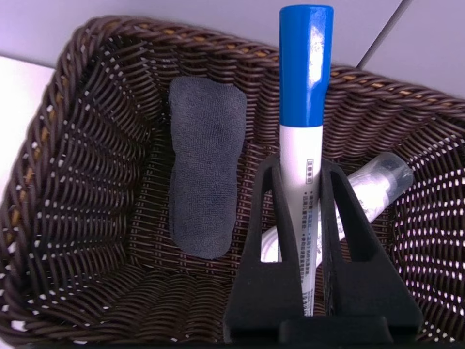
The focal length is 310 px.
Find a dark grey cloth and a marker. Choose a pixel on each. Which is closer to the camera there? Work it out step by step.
Dark grey cloth: pixel (207, 102), depth ≈ 21.7 cm
Marker: pixel (305, 20), depth ≈ 9.5 cm
Depths: 9.5 < 21.7
Closer: marker
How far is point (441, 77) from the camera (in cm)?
20.9
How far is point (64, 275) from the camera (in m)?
0.183
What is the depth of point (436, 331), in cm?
22.3
